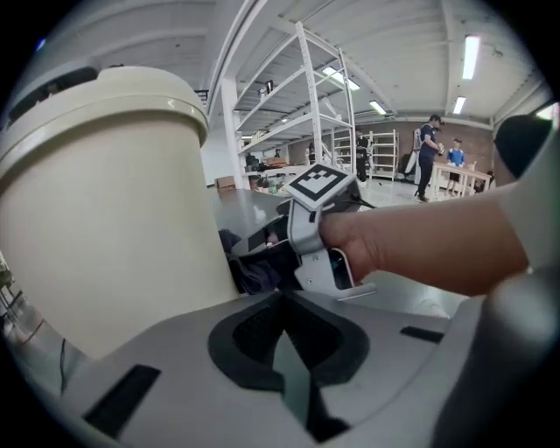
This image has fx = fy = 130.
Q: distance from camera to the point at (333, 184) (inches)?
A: Around 5.1 inches
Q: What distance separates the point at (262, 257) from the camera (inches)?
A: Around 6.4 inches
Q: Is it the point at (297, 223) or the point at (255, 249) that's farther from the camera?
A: The point at (255, 249)
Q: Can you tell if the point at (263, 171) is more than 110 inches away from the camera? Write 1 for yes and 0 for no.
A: 0
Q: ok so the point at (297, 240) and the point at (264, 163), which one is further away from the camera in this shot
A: The point at (264, 163)
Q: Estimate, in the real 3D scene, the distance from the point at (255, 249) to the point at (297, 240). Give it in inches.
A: Around 2.4 inches
